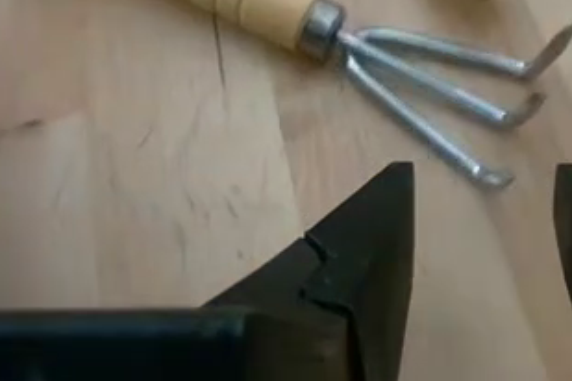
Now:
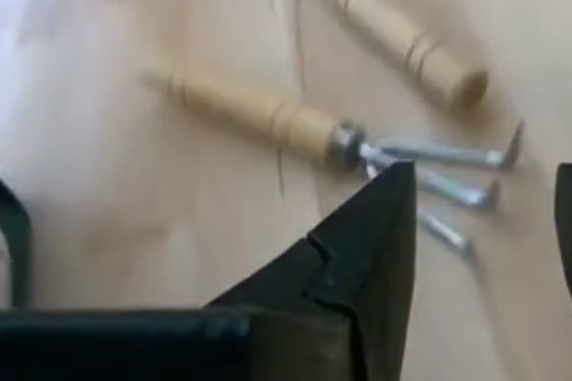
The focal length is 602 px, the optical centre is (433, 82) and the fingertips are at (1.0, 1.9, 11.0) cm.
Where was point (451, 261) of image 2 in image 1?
[457, 185]
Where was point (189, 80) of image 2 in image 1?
out of view
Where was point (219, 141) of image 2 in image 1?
out of view
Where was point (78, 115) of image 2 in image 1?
out of view
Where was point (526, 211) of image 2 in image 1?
[548, 131]
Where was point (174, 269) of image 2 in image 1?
[57, 175]
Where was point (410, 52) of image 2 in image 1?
out of view
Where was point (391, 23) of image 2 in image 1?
out of view
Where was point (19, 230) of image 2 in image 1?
out of view
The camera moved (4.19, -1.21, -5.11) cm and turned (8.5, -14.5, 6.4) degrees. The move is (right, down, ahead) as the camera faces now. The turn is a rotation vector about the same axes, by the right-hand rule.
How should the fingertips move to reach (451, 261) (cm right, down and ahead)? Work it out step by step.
Same point in image 1: (457, 185)
Lens distortion: small
Without the rotation = (457, 185) rotated by (-8.5, 14.5, -6.4) degrees = (637, 275)
Disparity in x = 637 - 451 = 186 px
Pixels from centre = 637 - 433 = 204 px
Depth = (focal length * move right - pixels from centre * move ahead) / disparity = (602 * 4.19 - 204 * (-5.11)) / 186 = (2522.38 - (-1042.44)) / 186 = 3564.82 / 186 = 19.2 cm
Right of the camera = (x - centre x) * depth / focal length = (451 - 433) * 19.2 / 602 = 0.6 cm
Down from the camera = (y - centre y) * depth / focal length = (261 - 82) * 19.2 / 602 = 5.7 cm
From the fingertips = (right, down, depth) - fingertips = (0.6, 5.7, 19.2) - (1.0, 1.9, 11.0) = (-0.4, 3.8, 8.2) cm
Between the fingers? no
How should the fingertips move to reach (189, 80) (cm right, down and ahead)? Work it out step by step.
Same point in image 1: out of view, so can't triangulate
Depth ≈ 24.6 cm
Right of the camera = (x - centre x) * depth / focal length = (189 - 433) * 24.6 / 602 = -10.0 cm
Down from the camera = (y - centre y) * depth / focal length = (80 - 82) * 24.6 / 602 = -0.1 cm
From the fingertips = (right, down, depth) - fingertips = (-10.0, -0.1, 24.6) - (1.0, 1.9, 11.0) = (-11.0, -2.0, 13.6) cm
Between the fingers? no
